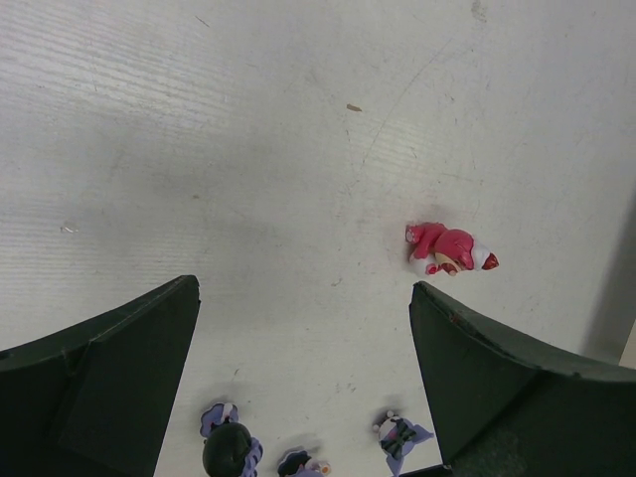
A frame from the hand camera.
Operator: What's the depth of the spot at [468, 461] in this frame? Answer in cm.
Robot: 9.2 cm
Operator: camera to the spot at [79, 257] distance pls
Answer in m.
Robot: 0.224 m
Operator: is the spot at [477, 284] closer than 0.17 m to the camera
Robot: No
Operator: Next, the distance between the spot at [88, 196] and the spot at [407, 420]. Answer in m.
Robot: 0.320 m
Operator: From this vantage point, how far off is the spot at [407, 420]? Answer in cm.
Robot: 36.1 cm
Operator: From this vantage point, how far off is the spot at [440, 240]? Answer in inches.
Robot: 11.7 in
